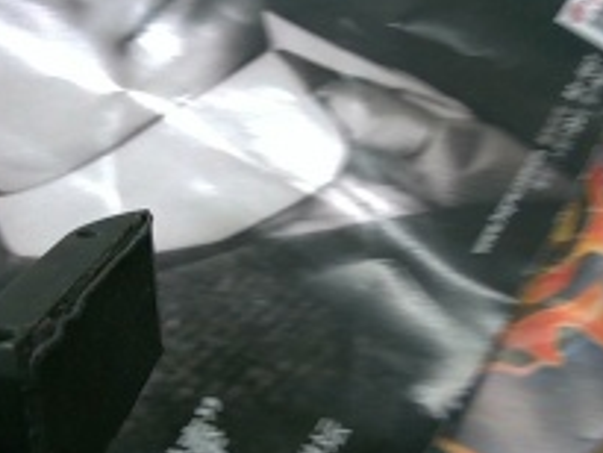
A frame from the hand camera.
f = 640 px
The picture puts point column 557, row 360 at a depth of 4.0 inches.
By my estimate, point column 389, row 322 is 3.6 inches from the camera.
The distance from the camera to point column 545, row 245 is 4.3 inches.
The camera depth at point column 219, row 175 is 4.1 inches.
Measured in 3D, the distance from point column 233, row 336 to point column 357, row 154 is 1.3 inches.
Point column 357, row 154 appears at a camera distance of 3.9 inches.
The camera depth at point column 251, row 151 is 4.1 inches.
